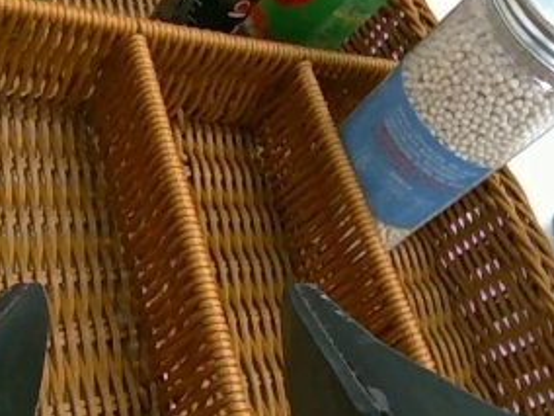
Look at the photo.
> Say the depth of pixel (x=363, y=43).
44.8 cm
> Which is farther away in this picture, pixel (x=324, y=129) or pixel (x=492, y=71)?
Pixel (x=324, y=129)
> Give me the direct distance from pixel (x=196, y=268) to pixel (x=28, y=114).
11.3 cm
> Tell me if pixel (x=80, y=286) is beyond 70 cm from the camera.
No
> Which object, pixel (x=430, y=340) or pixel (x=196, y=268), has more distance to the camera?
Pixel (x=430, y=340)
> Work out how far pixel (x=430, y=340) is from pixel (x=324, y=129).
11.5 cm
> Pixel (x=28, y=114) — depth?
31.2 cm
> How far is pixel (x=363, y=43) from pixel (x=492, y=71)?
17.9 cm
